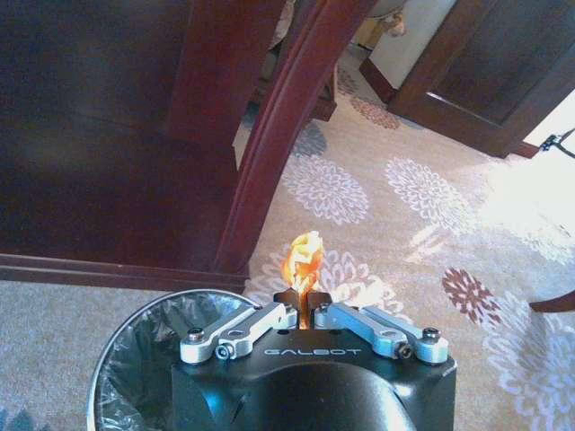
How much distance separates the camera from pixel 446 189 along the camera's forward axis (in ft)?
4.989

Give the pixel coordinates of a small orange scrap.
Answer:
(304,259)

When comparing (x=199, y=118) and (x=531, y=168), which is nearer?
(x=199, y=118)

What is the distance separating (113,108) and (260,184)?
49.1 centimetres

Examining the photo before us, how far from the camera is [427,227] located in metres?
1.241

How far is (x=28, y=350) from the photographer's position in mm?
536

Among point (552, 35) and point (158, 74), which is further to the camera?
point (552, 35)

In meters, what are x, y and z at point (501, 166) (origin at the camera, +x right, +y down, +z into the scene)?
(1.278, -0.303, 2.045)

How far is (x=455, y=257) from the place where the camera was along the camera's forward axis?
1186 millimetres

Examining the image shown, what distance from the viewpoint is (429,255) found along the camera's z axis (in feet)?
3.709

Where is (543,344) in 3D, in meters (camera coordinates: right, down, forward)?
(0.780, 0.381, 1.048)

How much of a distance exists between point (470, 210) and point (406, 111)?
727 mm

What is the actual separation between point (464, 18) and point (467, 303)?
54.02 inches

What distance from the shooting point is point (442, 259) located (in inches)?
45.08

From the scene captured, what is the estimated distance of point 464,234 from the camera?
1320mm

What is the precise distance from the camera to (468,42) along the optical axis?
67.25 inches

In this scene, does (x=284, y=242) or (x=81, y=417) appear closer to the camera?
(x=81, y=417)

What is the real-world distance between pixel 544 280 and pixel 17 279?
63.29 inches
